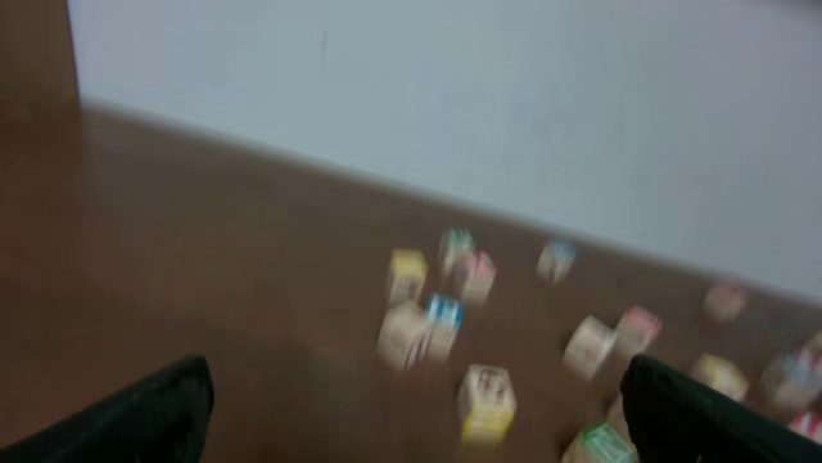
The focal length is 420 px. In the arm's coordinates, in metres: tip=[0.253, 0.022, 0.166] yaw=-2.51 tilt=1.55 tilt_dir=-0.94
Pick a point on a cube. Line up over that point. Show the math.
Cube: pixel (486, 403)
Going straight down, the gripper lands: below the picture
Gap right in the picture ≈ 0.086 m
Gap up in the picture ≈ 0.126 m
Picture right, in the arm's axes = (cos(yaw), sin(yaw)) = (cos(-2.51), sin(-2.51)) = (-0.807, -0.590)
Picture up, in the arm's axes = (-sin(yaw), cos(yaw)) = (0.590, -0.807)
Move = gap right · picture right + gap up · picture up = 0.086 · (-0.807, -0.590) + 0.126 · (0.590, -0.807) = (0.005, -0.152) m
New position = tip + move = (0.253, 0.022) + (0.005, -0.152) = (0.258, -0.130) m
Distance to move = √(0.005² + (-0.152)²) = 0.152 m
Lined up before moving (within 0.02 m)? 0.152 ≥ 0.02, so no
